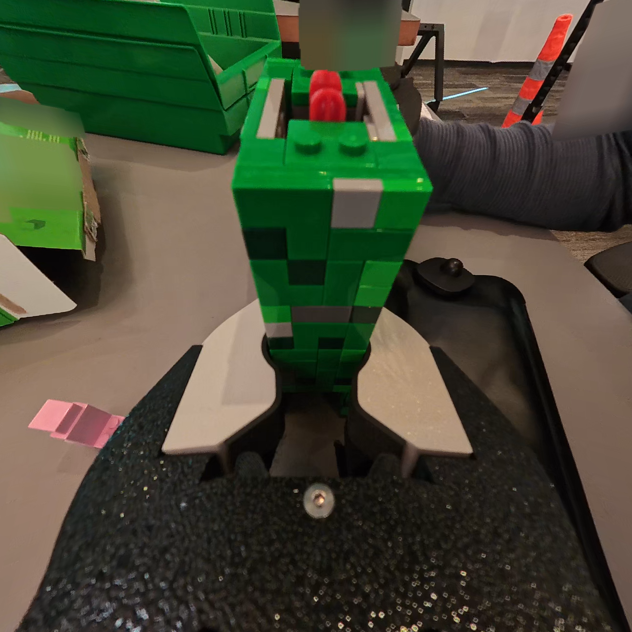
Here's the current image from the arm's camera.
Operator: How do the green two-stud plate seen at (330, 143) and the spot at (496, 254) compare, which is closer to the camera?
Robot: the green two-stud plate seen at (330, 143)
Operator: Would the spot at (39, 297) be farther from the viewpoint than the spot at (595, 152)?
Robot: no
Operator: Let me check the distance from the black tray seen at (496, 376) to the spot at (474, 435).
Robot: roughly 5.1 in
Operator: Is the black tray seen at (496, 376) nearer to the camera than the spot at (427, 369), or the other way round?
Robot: the spot at (427, 369)
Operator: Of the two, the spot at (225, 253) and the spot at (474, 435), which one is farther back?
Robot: the spot at (225, 253)
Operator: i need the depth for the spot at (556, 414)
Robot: roughly 6.2 in
